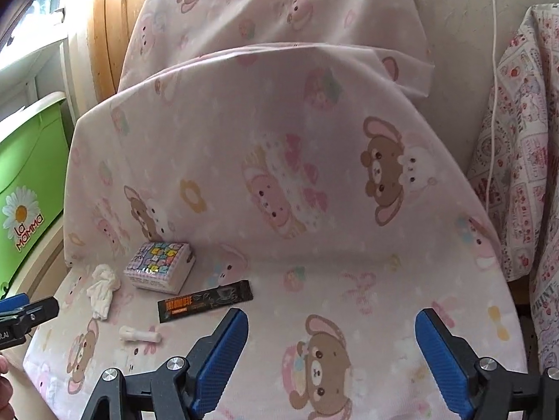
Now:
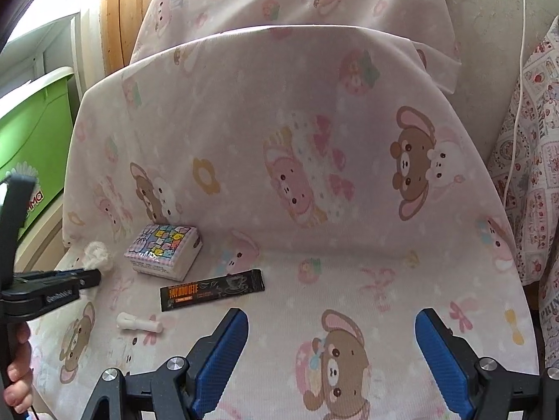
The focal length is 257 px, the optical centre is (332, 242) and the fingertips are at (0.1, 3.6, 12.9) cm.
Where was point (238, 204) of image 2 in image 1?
[224, 220]
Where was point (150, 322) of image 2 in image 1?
[149, 333]
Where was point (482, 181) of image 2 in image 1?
[455, 181]
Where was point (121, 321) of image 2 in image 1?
[123, 333]
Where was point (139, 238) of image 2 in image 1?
[136, 256]
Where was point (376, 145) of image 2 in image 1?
[346, 156]
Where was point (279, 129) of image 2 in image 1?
[253, 149]
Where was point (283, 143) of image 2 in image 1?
[258, 162]
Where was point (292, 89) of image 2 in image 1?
[262, 112]
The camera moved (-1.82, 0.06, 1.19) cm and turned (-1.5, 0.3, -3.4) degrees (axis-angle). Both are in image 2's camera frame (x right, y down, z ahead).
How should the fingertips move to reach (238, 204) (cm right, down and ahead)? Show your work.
Same point in image 1: (224, 220)
Lens distortion: too large to triangulate
Estimated depth ~ 20.8 cm
Right of the camera ~ -8.0 cm
Down from the camera ~ -3.3 cm
From the fingertips = (right, down, depth) - fingertips = (-8.0, -3.3, 20.8) - (0.1, 3.6, 12.9) = (-8.1, -6.9, 7.9) cm
Between the fingers? no
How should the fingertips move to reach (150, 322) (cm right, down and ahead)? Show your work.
Same point in image 1: (149, 333)
Lens distortion: too large to triangulate
Estimated depth ~ 17.2 cm
Right of the camera ~ -15.6 cm
Down from the camera ~ 6.8 cm
From the fingertips = (right, down, depth) - fingertips = (-15.6, 6.8, 17.2) - (0.1, 3.6, 12.9) = (-15.7, 3.2, 4.3) cm
Between the fingers? no
